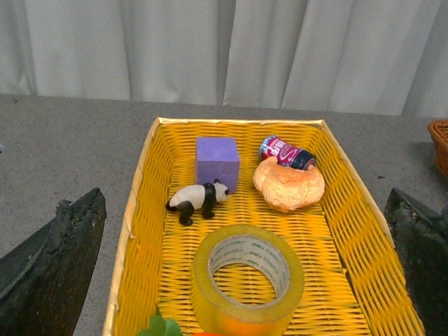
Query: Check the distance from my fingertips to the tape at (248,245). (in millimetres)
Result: Something like 290 millimetres.
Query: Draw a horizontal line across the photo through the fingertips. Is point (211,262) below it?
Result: Yes.
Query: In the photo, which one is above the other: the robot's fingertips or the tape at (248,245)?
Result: The robot's fingertips appear above the tape at (248,245) in the photo.
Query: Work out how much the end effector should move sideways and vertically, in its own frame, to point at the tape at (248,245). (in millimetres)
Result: You'd move 31 millimetres right and 221 millimetres down.
